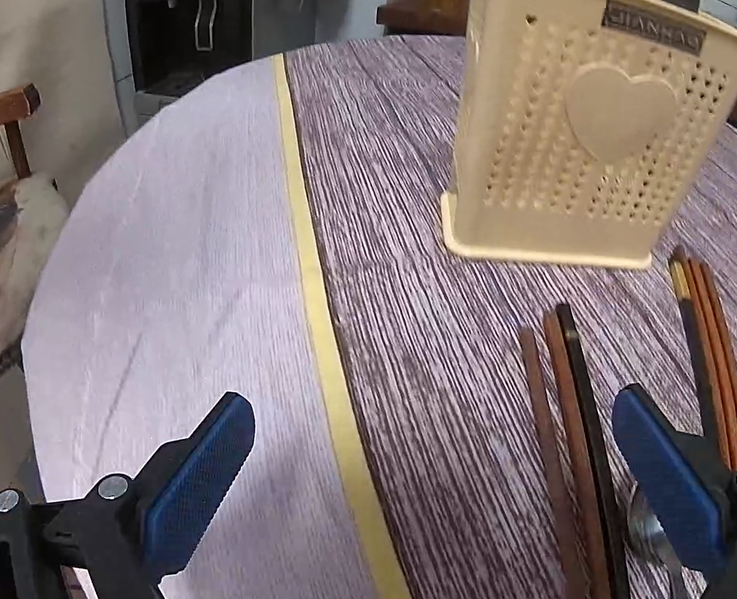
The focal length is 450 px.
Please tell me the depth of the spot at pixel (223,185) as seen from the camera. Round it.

about 28 centimeters

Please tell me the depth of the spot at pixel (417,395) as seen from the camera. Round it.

about 18 centimeters

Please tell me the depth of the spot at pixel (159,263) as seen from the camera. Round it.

about 23 centimeters

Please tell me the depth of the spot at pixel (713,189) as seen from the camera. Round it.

about 31 centimeters

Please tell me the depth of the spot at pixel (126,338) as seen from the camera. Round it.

about 19 centimeters

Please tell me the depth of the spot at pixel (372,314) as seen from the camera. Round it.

about 21 centimeters

